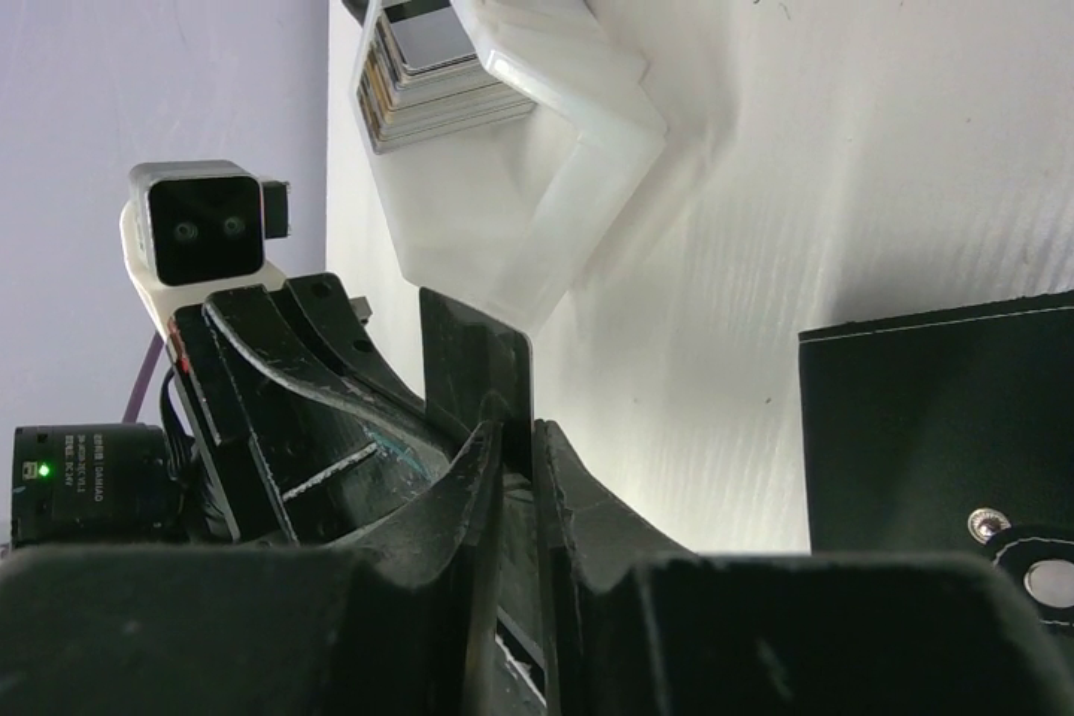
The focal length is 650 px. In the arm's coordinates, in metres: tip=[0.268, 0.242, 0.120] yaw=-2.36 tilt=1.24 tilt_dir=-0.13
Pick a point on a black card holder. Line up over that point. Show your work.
Black card holder: at (965, 402)
Spot straight below the gripper: (820, 405)
Offset right in the image ≈ 0.049 m
Offset up in the image ≈ 0.007 m
Image right, in the arm's axes = (cos(yaw), sin(yaw)) = (cos(-2.36), sin(-2.36)) = (-0.710, -0.704)
Image up, in the arm's axes = (-sin(yaw), cos(yaw)) = (0.704, -0.710)
Move = offset right × image right + offset up × image up = 0.049 × (-0.710, -0.704) + 0.007 × (0.704, -0.710) = (-0.030, -0.039) m
Target = tip + move = (0.268, 0.242) + (-0.030, -0.039) = (0.238, 0.203) m
Length of the move = √((-0.030)² + (-0.039)²) = 0.049 m
Already lined up (within 0.02 m)? 0.049 ≥ 0.02, so no
